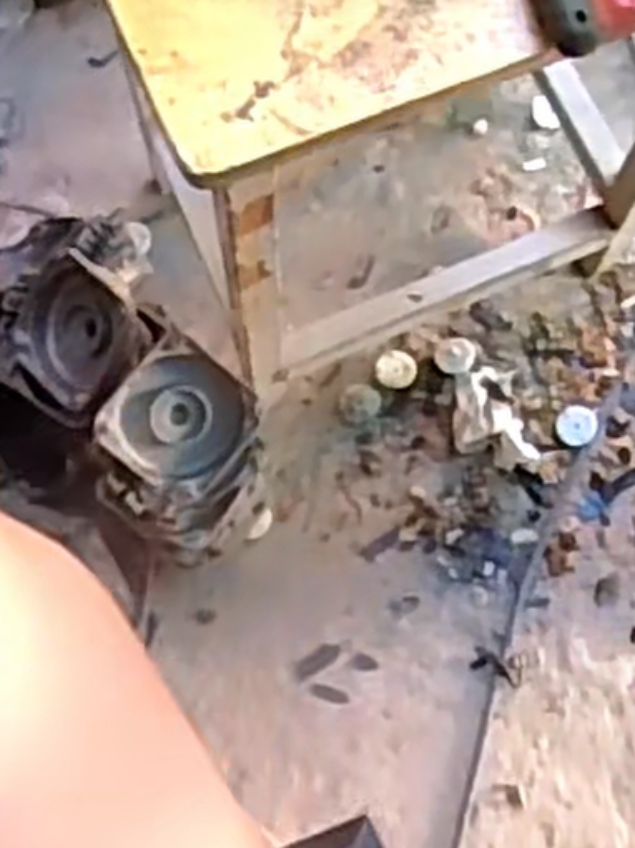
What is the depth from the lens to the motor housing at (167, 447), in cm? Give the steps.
Opposite edges: (105, 400), (250, 523)
Actual span parallel to the image plane ~ 12.3 cm
Span in pixels = sqrt((250 - 105)**2 + (523 - 400)**2) = 190 px
Focal length ~ 1230 px
Depth = focal length * actual span / span in pixels = 1230 * 12.3 / 190 = 79.6 cm
